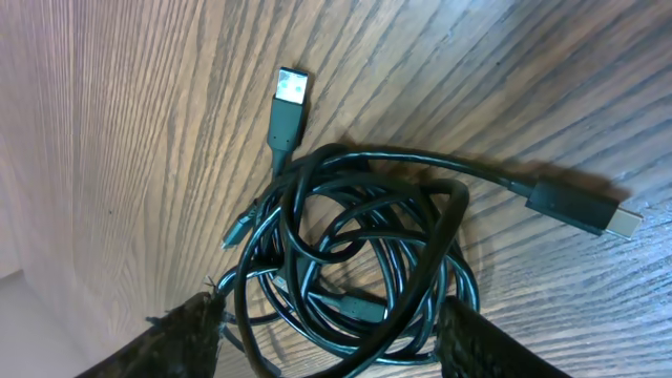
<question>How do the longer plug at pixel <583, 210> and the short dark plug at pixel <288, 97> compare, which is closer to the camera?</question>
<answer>The longer plug</answer>
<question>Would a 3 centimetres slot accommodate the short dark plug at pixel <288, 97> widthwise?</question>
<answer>Yes</answer>
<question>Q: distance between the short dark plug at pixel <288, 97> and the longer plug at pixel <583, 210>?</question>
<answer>Around 115 millimetres</answer>
